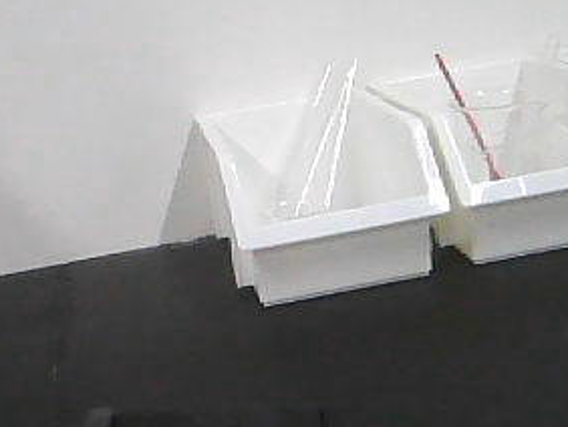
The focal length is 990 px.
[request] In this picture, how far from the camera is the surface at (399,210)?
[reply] 71.4 centimeters
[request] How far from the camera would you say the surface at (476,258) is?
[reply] 75.7 centimeters
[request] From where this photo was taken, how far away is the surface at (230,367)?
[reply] 64.2 centimeters
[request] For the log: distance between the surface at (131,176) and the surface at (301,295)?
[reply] 24.5 centimeters
